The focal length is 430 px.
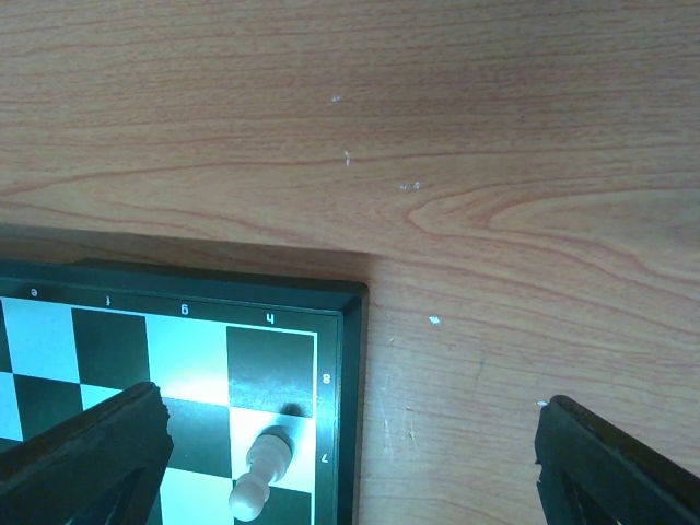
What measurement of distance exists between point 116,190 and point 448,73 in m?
0.129

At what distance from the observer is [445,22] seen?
13.0 cm

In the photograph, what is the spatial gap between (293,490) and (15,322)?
0.415 ft

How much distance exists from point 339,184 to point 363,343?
5.6 centimetres

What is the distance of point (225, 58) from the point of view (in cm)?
14.5

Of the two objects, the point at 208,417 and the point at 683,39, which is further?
the point at 208,417

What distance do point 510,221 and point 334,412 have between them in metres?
0.088

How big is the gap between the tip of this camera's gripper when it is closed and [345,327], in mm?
47

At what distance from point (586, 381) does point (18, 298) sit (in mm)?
212

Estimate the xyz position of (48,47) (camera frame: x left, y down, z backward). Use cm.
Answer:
(11.1, -7.9, -15.6)

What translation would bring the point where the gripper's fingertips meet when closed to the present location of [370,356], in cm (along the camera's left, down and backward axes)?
(-0.6, 0.1, -6.4)

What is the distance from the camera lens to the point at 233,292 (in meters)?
0.147

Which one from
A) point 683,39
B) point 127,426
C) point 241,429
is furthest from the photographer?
point 241,429

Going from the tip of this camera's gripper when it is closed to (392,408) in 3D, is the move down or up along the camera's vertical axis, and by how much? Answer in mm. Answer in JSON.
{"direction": "down", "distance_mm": 22}

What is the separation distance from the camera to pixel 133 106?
0.155m

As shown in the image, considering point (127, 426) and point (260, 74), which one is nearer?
point (127, 426)

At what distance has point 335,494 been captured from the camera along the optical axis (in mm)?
157

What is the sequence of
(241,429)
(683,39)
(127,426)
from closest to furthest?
1. (127,426)
2. (683,39)
3. (241,429)

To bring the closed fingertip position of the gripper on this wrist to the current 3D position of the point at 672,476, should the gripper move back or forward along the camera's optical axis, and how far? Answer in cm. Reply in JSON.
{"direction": "back", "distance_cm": 3.6}

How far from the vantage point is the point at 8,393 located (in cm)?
17.5

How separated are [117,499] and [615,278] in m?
0.146

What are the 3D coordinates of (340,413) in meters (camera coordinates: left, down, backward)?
(0.003, 0.053, -0.148)

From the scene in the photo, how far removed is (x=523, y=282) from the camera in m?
0.142

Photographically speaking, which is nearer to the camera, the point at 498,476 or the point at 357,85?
the point at 357,85

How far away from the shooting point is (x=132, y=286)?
0.501 ft

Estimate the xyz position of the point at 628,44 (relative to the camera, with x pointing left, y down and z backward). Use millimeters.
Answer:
(-80, -63, -122)

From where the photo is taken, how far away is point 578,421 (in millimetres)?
76
